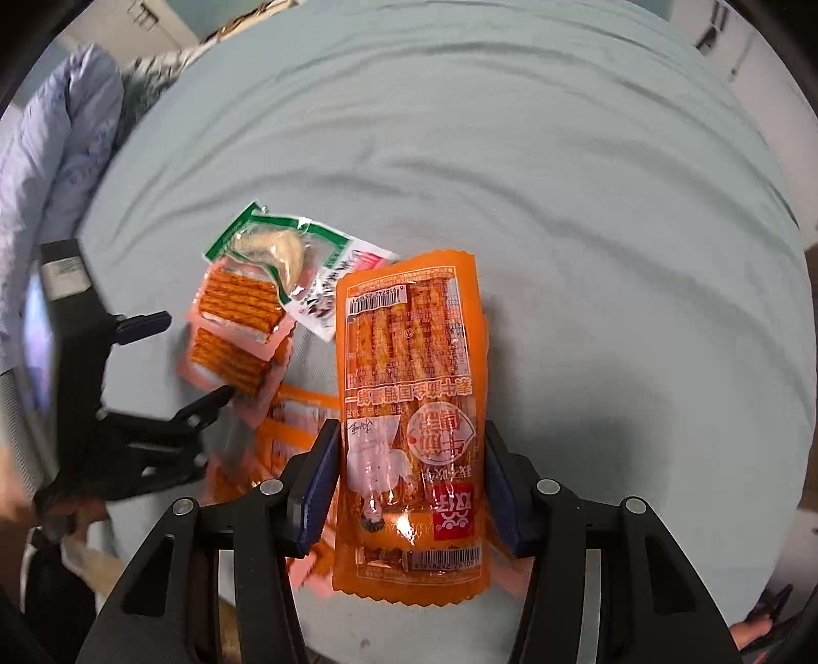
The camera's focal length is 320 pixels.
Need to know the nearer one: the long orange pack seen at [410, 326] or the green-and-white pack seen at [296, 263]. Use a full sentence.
Of the long orange pack seen at [410, 326] and the green-and-white pack seen at [296, 263], nearest the camera position is the long orange pack.
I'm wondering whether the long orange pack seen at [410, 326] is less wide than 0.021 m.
No.
